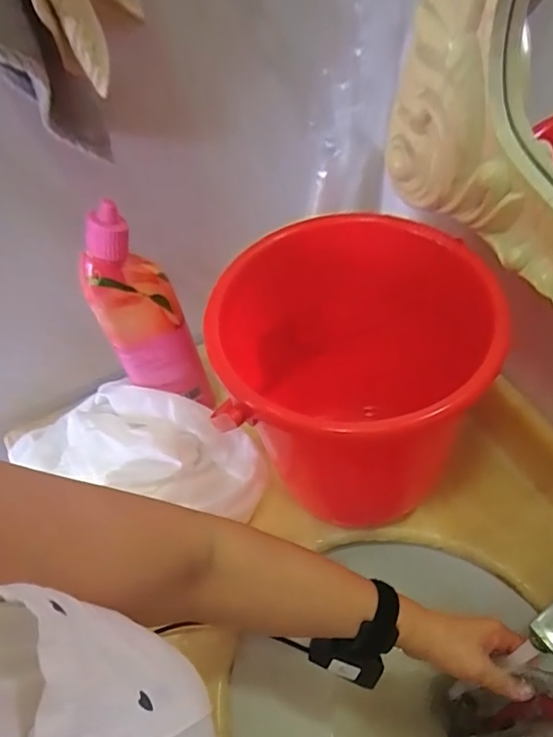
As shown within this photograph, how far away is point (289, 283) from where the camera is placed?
1.711ft

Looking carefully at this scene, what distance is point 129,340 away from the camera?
0.565m

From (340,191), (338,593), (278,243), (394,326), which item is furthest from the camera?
(340,191)

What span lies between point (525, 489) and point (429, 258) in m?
0.252

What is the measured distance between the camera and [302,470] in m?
0.551

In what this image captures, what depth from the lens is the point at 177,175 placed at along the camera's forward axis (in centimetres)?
62.2

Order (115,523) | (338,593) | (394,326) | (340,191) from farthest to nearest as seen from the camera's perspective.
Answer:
(340,191), (394,326), (338,593), (115,523)

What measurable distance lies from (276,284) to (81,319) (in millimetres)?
251

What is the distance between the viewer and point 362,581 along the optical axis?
1.287ft

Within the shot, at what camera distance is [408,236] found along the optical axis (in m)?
0.495

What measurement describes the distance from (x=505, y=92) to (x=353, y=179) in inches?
8.73

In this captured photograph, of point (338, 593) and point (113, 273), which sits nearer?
point (338, 593)

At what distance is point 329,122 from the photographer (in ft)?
1.953

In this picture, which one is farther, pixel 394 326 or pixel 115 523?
pixel 394 326

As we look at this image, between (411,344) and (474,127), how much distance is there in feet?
0.647

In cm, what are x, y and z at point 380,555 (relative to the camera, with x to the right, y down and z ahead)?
(13.1, 23.6, 60.9)

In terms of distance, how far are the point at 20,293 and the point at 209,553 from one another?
385mm

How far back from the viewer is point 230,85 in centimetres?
61.9

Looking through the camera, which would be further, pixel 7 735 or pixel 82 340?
pixel 82 340

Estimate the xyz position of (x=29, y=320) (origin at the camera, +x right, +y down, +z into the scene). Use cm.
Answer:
(-24.8, -2.5, 64.8)

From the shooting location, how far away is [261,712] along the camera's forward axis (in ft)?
1.483

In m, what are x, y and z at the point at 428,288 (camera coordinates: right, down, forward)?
(0.146, -0.060, 0.524)

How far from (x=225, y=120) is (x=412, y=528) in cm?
46.1
